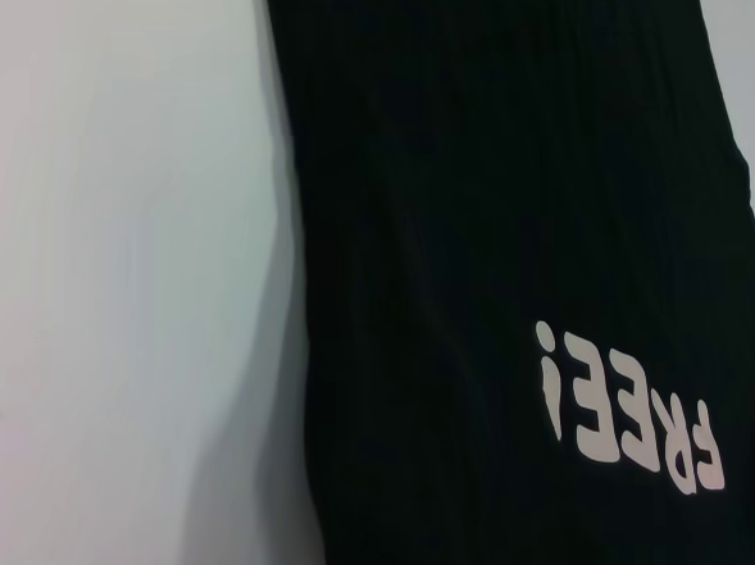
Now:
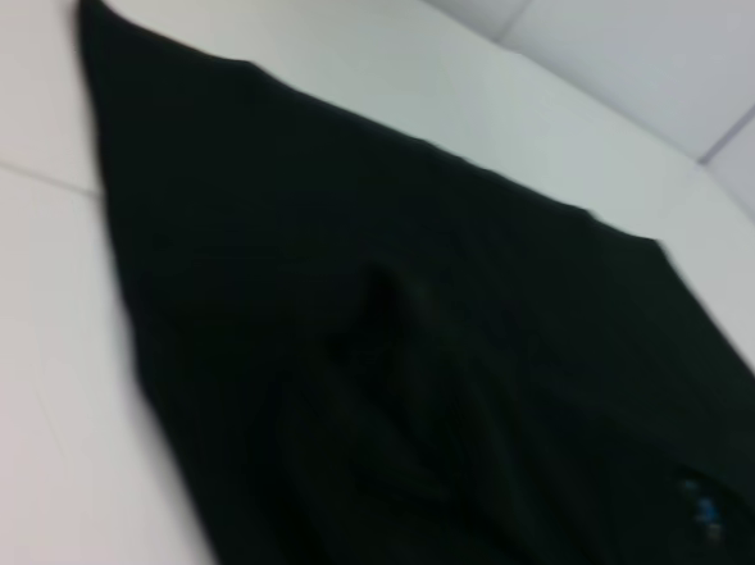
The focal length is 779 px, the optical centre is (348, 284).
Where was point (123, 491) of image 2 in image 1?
[227, 46]
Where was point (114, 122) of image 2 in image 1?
out of view
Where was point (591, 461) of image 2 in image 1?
[598, 189]
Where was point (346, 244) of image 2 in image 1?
out of view
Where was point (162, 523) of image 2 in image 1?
[256, 86]
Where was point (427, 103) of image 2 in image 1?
out of view
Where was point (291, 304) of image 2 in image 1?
out of view
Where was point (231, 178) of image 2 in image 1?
out of view
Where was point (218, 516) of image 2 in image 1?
[302, 100]
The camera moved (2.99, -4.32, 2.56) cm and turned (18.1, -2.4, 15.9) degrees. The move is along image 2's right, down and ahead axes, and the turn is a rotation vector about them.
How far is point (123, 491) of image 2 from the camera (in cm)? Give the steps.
Match in image 1: (227, 46)
Lens distortion: small
Corrected for the turn = (227, 46) rotated by (-18.1, 2.4, -15.9) degrees = (239, 332)
Parallax in y = 332 - 491 = -159 px
Pixels from centre = 332 - 284 = 48 px
Depth = (focal length × move down - pixels from centre × move ahead) / parallax = (779 × (-4.32) - 48 × 2.56) / (-159) = (-3365.28 - 122.88) / (-159) = -3488.16 / (-159) = 21.9 cm
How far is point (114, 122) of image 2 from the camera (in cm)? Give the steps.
Match in image 1: out of view, so can't triangulate
Estimated depth ≈ 35.3 cm
